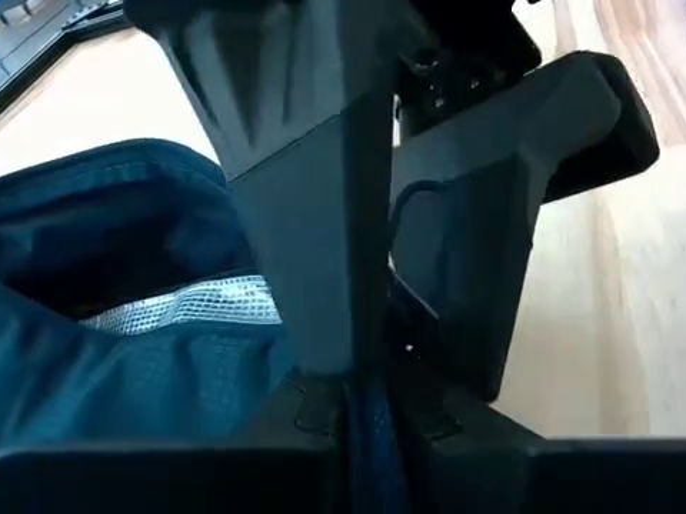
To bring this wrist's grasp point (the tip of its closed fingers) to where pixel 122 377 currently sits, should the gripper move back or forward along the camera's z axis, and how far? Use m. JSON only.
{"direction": "forward", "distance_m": 0.074}

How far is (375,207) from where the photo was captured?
0.07 m

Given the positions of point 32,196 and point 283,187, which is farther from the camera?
point 32,196

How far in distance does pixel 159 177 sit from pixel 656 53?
11.45 inches

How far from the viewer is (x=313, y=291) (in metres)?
0.07

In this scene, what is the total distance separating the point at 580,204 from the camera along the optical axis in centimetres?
22.8

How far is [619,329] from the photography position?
18.5 centimetres

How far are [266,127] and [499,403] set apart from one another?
148 mm

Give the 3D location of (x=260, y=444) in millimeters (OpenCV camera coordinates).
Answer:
(-6, 14, 34)

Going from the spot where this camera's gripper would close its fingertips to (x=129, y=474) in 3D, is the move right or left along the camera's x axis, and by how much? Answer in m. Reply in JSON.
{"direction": "left", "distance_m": 0.018}

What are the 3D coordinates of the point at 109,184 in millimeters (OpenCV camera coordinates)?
(-101, -31, 193)

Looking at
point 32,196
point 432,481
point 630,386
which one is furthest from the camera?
point 32,196

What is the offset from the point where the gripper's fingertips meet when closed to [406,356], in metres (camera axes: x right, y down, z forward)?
(0.009, -0.002, -0.024)

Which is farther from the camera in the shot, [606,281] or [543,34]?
[543,34]

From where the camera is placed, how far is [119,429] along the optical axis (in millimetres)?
169

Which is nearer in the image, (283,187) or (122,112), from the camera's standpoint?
(283,187)

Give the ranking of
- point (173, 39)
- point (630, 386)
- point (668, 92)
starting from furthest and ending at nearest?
1. point (668, 92)
2. point (630, 386)
3. point (173, 39)

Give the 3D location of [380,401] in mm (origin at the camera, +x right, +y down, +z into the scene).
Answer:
(6, 24, 76)

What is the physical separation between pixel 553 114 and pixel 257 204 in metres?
0.07

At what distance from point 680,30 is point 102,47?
26.25 inches

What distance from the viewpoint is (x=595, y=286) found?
0.20m

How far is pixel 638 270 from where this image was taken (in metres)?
0.20

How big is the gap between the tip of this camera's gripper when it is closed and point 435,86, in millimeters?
71

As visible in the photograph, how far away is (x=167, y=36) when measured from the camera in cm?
8.7

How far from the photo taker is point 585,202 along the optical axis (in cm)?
22.9

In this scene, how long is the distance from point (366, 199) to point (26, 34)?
5.90 m

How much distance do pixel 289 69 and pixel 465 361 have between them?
65mm
